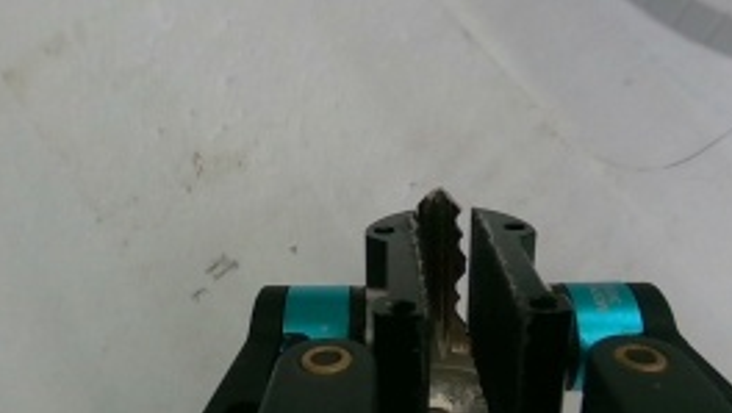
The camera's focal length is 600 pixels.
Say whether the point at 583,311 sits closer to the lens than the point at 250,148 does.
A: No
B: Yes
B
how about the point at 148,325, is it farther than 0.35 meters from the camera
A: Yes
B: No
B
What depth would a depth sensor at the camera report for the point at 472,90?
A: 0.808 meters
B: 0.382 meters
C: 0.180 meters
D: 1.710 meters
C
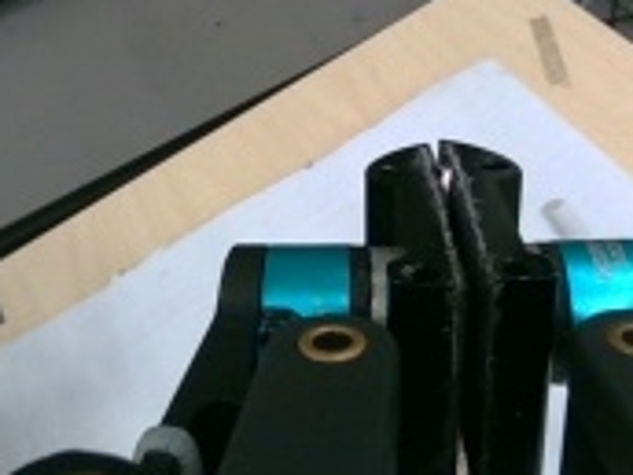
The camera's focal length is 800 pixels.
Say whether the point at 12,410 sits closer to the lens than the point at 281,359 does.
A: No
B: Yes
A
how about the point at 193,1, is it farther than 0.8 meters from the camera
A: No
B: Yes
B
What depth would a depth sensor at the camera report for the point at 340,163?
A: 0.806 meters
B: 0.488 meters
B
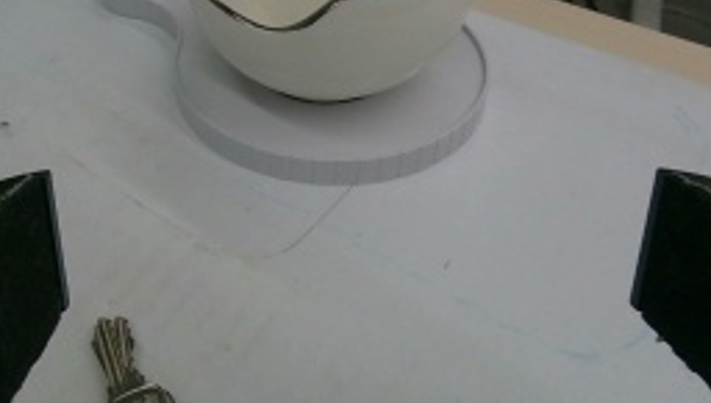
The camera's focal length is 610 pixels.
Say whether the point at 634,115 sits closer to the lens than the white stand @ 348,134 does.
A: No
B: Yes
A
how about the point at 579,332, is it farther than 0.1 meters from the camera
A: No
B: Yes
B
What depth would a depth sensor at the camera report for the point at 143,195?
A: 0.126 meters
B: 1.161 meters
C: 0.264 meters
D: 0.554 meters
C
